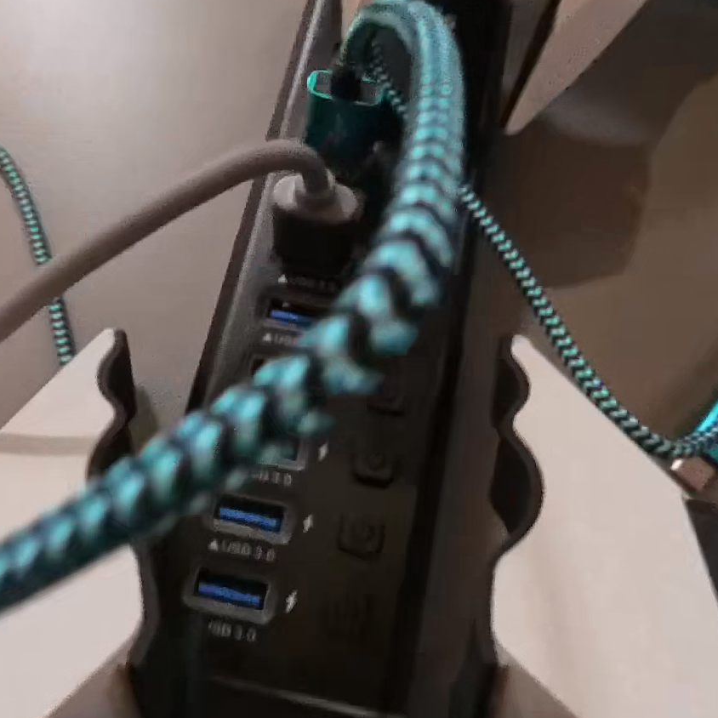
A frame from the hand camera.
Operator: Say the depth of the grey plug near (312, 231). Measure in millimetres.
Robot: ~126 millimetres.
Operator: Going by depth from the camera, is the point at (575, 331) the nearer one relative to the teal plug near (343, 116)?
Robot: No.
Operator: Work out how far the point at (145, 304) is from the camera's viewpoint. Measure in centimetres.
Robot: ~16.0 centimetres.
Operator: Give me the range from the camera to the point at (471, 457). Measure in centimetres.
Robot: ~15.2 centimetres.
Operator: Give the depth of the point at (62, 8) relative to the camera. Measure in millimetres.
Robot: ~195 millimetres.
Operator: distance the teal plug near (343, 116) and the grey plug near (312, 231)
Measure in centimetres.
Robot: ~2.4 centimetres.
